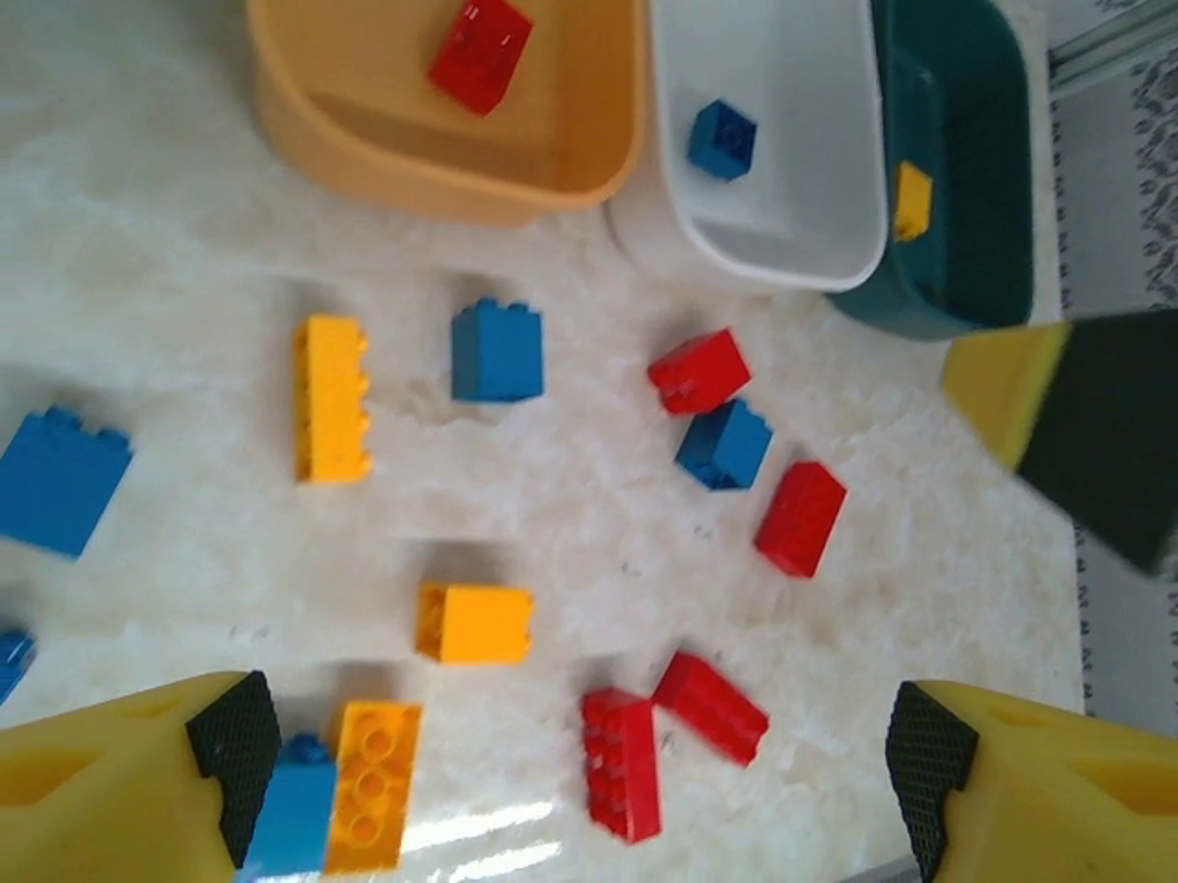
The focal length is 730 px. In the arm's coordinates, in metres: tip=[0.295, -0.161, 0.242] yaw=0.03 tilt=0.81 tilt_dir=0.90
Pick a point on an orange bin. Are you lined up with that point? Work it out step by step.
Orange bin: pixel (350, 105)
Where the gripper would land if lowered straight down: (255, 595)
Offset right in the image ~ 0.023 m
Offset up in the image ~ 0.210 m
Image right, in the arm's axes = (cos(yaw), sin(yaw)) = (cos(0.03), sin(0.03)) = (1.000, 0.030)
Image up, in the arm's axes = (-sin(yaw), cos(yaw)) = (-0.030, 1.000)
Move = offset right * image right + offset up * image up = 0.023 * (1.000, 0.030) + 0.210 * (-0.030, 1.000) = (0.017, 0.211) m
New position = tip + move = (0.295, -0.161) + (0.017, 0.211) = (0.312, 0.050) m
Length of the move = sqrt(0.017**2 + 0.211**2) = 0.212 m
Lined up (within 0.02 m)? 0.212 >= 0.02, so no
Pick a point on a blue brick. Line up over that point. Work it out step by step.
Blue brick: pixel (726, 442)
Where the gripper would land if lowered straight down: (255, 595)
Offset right in the image ~ 0.218 m
Offset up in the image ~ 0.074 m
Image right, in the arm's axes = (cos(yaw), sin(yaw)) = (cos(0.03), sin(0.03)) = (1.000, 0.030)
Image up, in the arm's axes = (-sin(yaw), cos(yaw)) = (-0.030, 1.000)
Move = offset right * image right + offset up * image up = 0.218 * (1.000, 0.030) + 0.074 * (-0.030, 1.000) = (0.216, 0.081) m
New position = tip + move = (0.295, -0.161) + (0.216, 0.081) = (0.511, -0.080) m
Length of the move = sqrt(0.216**2 + 0.081**2) = 0.231 m
Lined up before moving (within 0.02 m)? 0.231 >= 0.02, so no
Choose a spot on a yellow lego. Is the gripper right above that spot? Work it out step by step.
Yellow lego: pixel (328, 341)
Where the gripper would land if lowered straight down: (255, 595)
Offset right in the image ~ 0.014 m
Offset up in the image ~ 0.097 m
Image right, in the arm's axes = (cos(yaw), sin(yaw)) = (cos(0.03), sin(0.03)) = (1.000, 0.030)
Image up, in the arm's axes = (-sin(yaw), cos(yaw)) = (-0.030, 1.000)
Move = offset right * image right + offset up * image up = 0.014 * (1.000, 0.030) + 0.097 * (-0.030, 1.000) = (0.011, 0.097) m
New position = tip + move = (0.295, -0.161) + (0.011, 0.097) = (0.306, -0.064) m
Length of the move = sqrt(0.011**2 + 0.097**2) = 0.098 m
Lined up (within 0.02 m)? 0.098 >= 0.02, so no
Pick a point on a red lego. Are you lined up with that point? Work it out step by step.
Red lego: pixel (481, 54)
Where the gripper would land if lowered straight down: (255, 595)
Offset right in the image ~ 0.075 m
Offset up in the image ~ 0.242 m
Image right, in the arm's axes = (cos(yaw), sin(yaw)) = (cos(0.03), sin(0.03)) = (1.000, 0.030)
Image up, in the arm's axes = (-sin(yaw), cos(yaw)) = (-0.030, 1.000)
Move = offset right * image right + offset up * image up = 0.075 * (1.000, 0.030) + 0.242 * (-0.030, 1.000) = (0.068, 0.244) m
New position = tip + move = (0.295, -0.161) + (0.068, 0.244) = (0.363, 0.083) m
Length of the move = sqrt(0.068**2 + 0.244**2) = 0.253 m
Lined up (within 0.02 m)? 0.253 >= 0.02, so no
